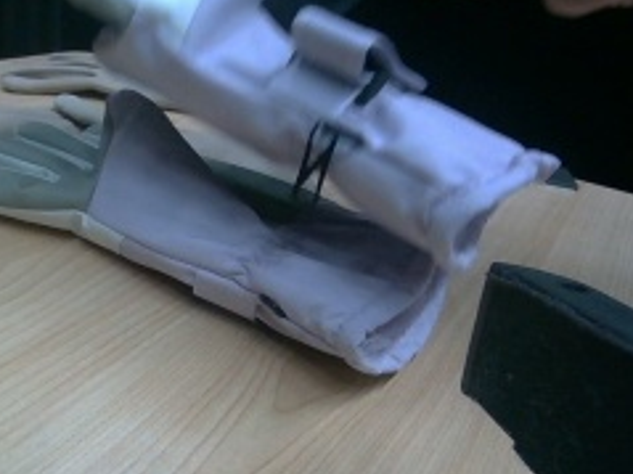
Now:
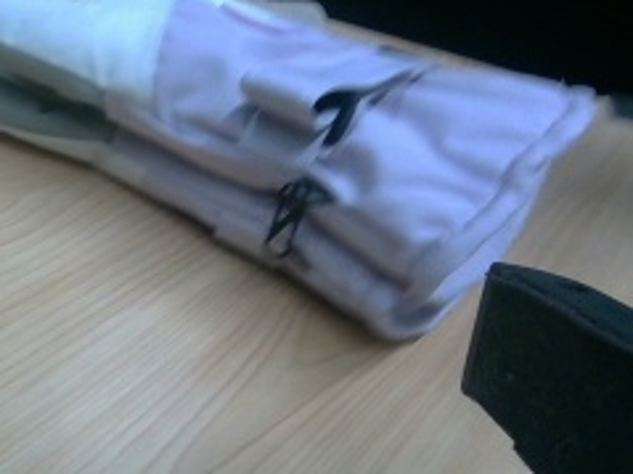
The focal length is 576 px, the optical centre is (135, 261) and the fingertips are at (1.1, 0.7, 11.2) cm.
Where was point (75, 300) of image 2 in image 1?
[63, 358]
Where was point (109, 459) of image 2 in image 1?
out of view
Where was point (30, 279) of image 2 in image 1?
[18, 339]
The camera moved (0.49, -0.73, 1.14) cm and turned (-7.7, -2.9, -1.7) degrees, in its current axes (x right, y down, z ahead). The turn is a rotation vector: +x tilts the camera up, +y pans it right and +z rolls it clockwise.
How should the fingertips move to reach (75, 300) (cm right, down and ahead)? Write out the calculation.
Match in image 1: (63, 358)
Lens distortion: small
Without the rotation = (63, 358) rotated by (7.7, 2.9, 1.7) degrees = (92, 278)
Disparity in y = 278 − 300 = -22 px
Pixels from centre = 278 − 261 = 17 px
Depth = (focal length × move down − pixels from centre × move ahead) / disparity = (576 × (-0.73) − 17 × 1.14) / (-22) = (-420.48 − 19.38) / (-22) = -439.86 / (-22) = 20.0 cm
Right of the camera = (x − centre x) × depth / focal length = (75 − 135) × 20.0 / 576 = -2.1 cm
Down from the camera = (y − centre y) × depth / focal length = (300 − 261) × 20.0 / 576 = 1.4 cm
From the fingertips = (right, down, depth) − fingertips = (-2.1, 1.4, 20.0) − (1.1, 0.7, 11.2) = (-3.2, 0.7, 8.8) cm
Between the fingers? no
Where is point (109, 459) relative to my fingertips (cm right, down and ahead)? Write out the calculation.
Match in image 1: out of view, so can't triangulate
Depth by eye ≈ 14.5 cm
Right of the camera = (x − centre x) × depth / focal length = (109 − 135) × 14.5 / 576 = -0.7 cm
Down from the camera = (y − centre y) × depth / focal length = (459 − 261) × 14.5 / 576 = 5.0 cm
From the fingertips = (right, down, depth) − fingertips = (-0.7, 5.0, 14.5) − (1.1, 0.7, 11.2) = (-1.8, 4.3, 3.3) cm
Between the fingers? no
